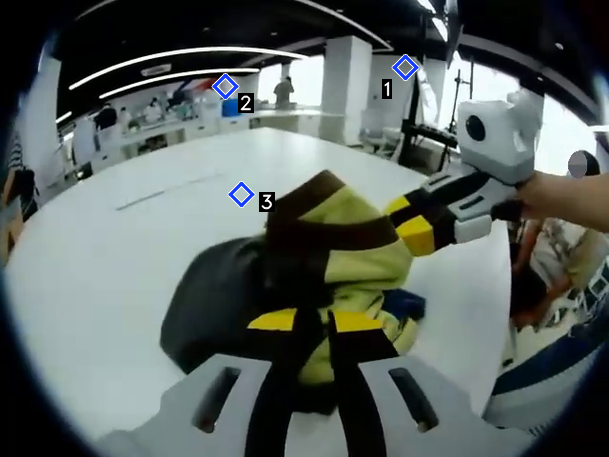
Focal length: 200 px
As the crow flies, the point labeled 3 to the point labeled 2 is 651.5 centimeters.
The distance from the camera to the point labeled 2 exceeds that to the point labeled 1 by 145.3 centimeters.
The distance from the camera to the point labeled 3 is 33.5 centimeters.
